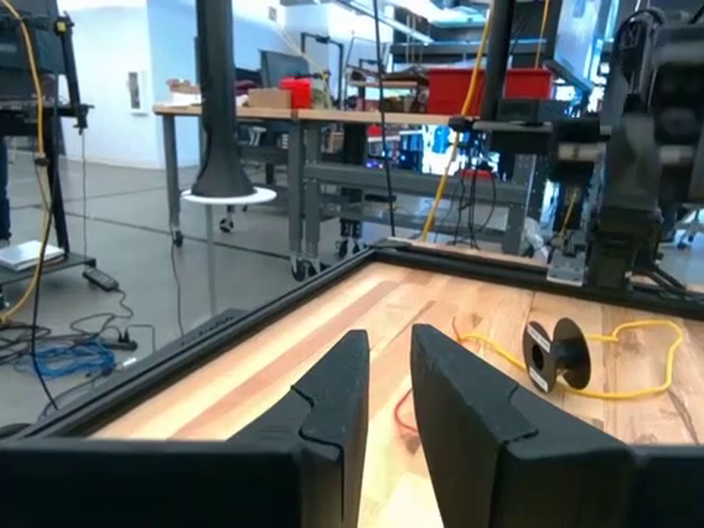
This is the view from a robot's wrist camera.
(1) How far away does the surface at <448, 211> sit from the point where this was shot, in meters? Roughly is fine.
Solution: 2.49 m
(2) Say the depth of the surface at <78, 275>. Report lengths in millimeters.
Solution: 2813 mm
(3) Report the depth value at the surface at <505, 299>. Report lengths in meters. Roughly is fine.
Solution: 0.68 m
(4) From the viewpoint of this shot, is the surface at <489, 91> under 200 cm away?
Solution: Yes
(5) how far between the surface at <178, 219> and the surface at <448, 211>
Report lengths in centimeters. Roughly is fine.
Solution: 208 cm
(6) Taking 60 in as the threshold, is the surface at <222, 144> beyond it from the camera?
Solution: Yes
